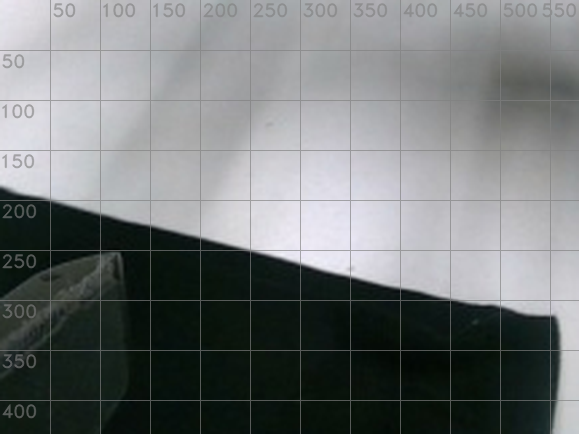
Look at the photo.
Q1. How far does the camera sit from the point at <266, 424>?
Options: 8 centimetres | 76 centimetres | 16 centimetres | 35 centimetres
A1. 16 centimetres

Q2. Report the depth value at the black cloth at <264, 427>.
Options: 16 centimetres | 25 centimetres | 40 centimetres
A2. 16 centimetres

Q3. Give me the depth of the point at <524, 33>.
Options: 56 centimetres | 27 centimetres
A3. 27 centimetres

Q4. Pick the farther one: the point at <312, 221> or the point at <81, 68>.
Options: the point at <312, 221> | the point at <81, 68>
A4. the point at <81, 68>

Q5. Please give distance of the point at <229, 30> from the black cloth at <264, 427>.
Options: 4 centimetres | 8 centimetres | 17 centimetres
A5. 17 centimetres

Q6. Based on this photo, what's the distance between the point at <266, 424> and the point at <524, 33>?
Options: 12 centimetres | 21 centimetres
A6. 21 centimetres

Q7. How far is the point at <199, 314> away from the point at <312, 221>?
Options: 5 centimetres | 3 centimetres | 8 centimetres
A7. 5 centimetres

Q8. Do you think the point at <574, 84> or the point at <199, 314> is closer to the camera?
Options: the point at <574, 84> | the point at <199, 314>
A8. the point at <199, 314>

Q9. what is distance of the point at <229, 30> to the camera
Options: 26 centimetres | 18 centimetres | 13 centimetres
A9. 26 centimetres

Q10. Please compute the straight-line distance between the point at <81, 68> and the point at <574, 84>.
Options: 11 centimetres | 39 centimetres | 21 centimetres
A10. 21 centimetres

